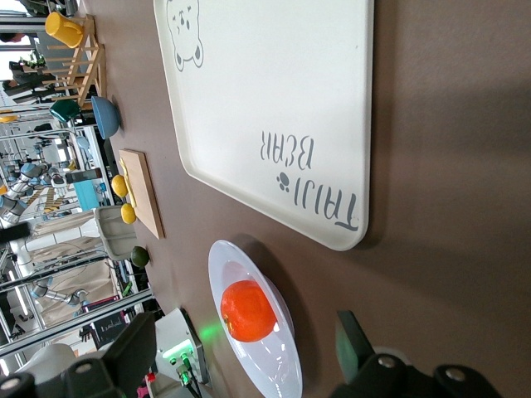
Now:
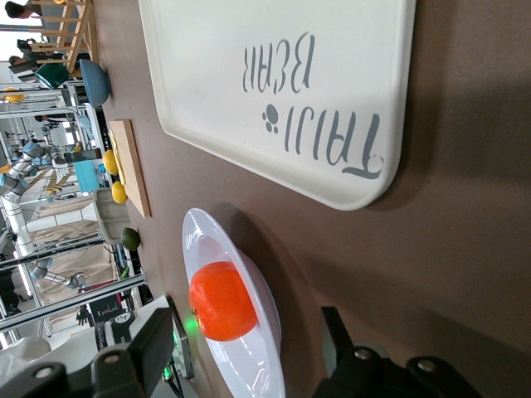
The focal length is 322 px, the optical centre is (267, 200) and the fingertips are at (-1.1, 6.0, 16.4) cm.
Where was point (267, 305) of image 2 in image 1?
[285, 312]
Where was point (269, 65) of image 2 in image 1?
[281, 147]
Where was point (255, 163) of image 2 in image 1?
[270, 210]
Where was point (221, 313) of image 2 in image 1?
[248, 321]
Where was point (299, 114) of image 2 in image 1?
[304, 183]
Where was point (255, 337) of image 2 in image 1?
[274, 339]
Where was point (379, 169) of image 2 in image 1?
[357, 225]
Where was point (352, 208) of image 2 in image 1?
[342, 249]
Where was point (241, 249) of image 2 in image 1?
[261, 271]
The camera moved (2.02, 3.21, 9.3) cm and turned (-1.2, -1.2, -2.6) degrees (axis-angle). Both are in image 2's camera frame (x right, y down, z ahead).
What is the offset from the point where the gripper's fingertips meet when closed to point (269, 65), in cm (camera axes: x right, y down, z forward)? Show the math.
In image 1: (281, 147)
Lens distortion: small
Corrected for the turn = (281, 147) rotated by (1.2, 1.2, 2.6) degrees = (290, 141)
Shift in y = 141 - 65 = 76 px
Pixels from centre = 141 - 200 = -59 px
Depth = (focal length * move down - pixels from centre * move ahead) / shift = (322 * 3.21 - (-59) * 9.3) / 76 = (1033.62 - (-548.7)) / 76 = 1582.32 / 76 = 20.8 cm
Right of the camera = (x - centre x) * depth / focal length = (269 - 267) * 20.8 / 322 = 0.1 cm
Down from the camera = (y - centre y) * depth / focal length = (65 - 200) * 20.8 / 322 = -8.7 cm
From the fingertips = (right, down, depth) - fingertips = (0.1, -8.7, 20.8) - (-1.1, 6.0, 16.4) = (1.2, -14.7, 4.4) cm
Between the fingers? no
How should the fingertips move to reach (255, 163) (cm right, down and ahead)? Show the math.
In image 1: (270, 210)
Lens distortion: small
Corrected for the turn = (270, 210) rotated by (1.2, 1.2, 2.6) degrees = (276, 204)
Shift in y = 204 - 163 = 41 px
Pixels from centre = 204 - 200 = 4 px
Depth = (focal length * move down - pixels from centre * move ahead) / shift = (322 * 3.21 - 4 * 9.3) / 41 = (1033.62 - 37.2) / 41 = 996.42 / 41 = 24.3 cm
Right of the camera = (x - centre x) * depth / focal length = (255 - 267) * 24.3 / 322 = -0.9 cm
Down from the camera = (y - centre y) * depth / focal length = (163 - 200) * 24.3 / 322 = -2.8 cm
From the fingertips = (right, down, depth) - fingertips = (-0.9, -2.8, 24.3) - (-1.1, 6.0, 16.4) = (0.2, -8.8, 7.9) cm
Between the fingers? no
